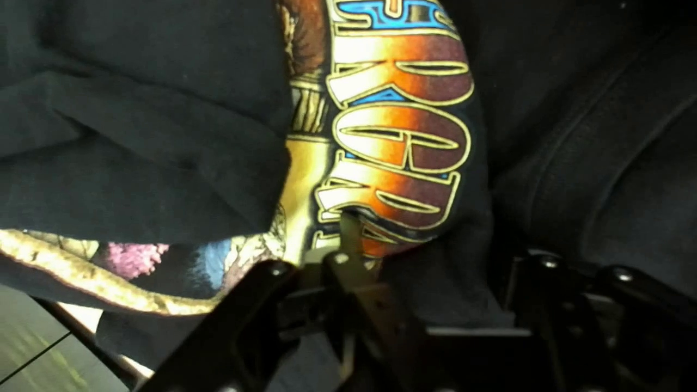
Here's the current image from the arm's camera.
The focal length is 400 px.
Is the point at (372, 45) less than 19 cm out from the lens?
Yes
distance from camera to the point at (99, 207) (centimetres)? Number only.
14.8
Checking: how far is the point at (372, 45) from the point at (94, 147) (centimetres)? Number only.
10.8
